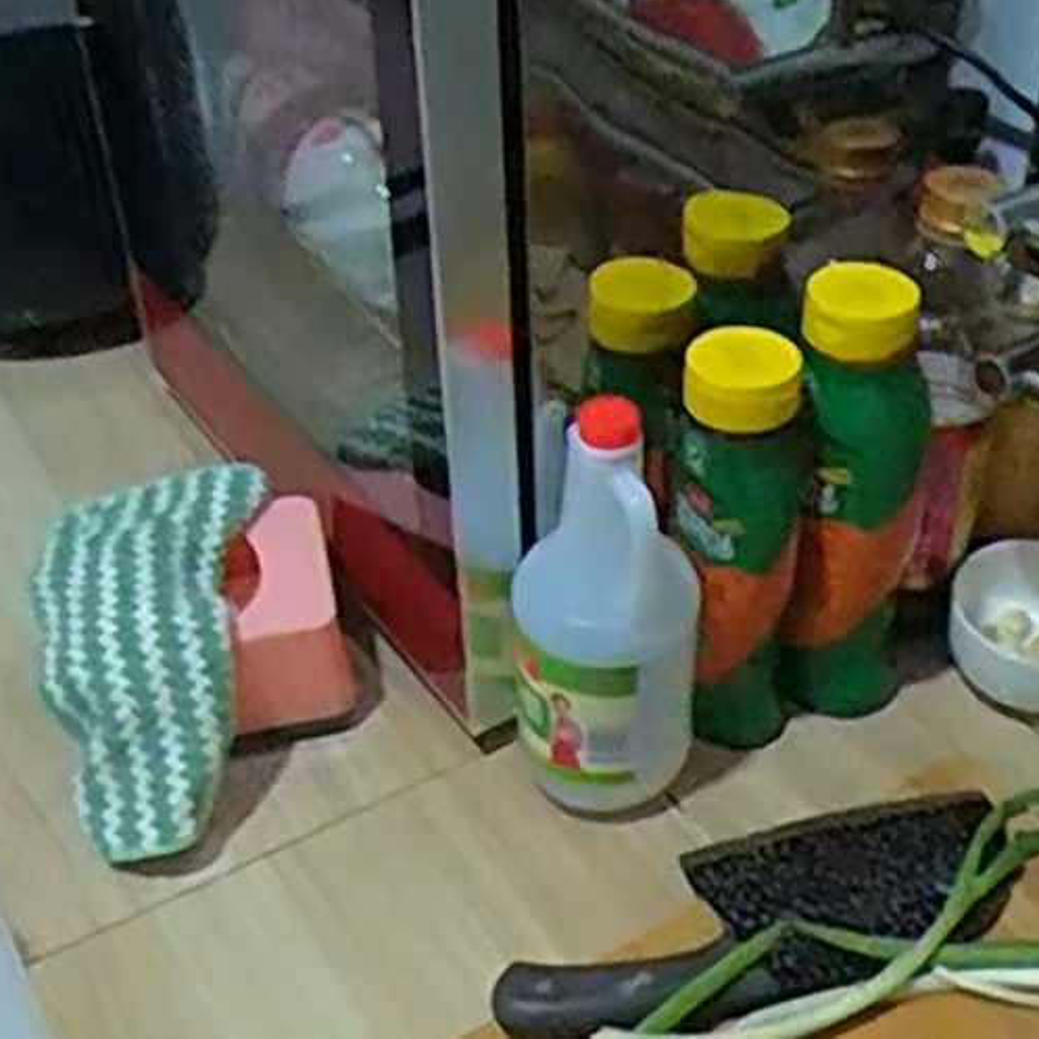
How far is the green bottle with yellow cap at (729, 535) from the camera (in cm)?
71.1
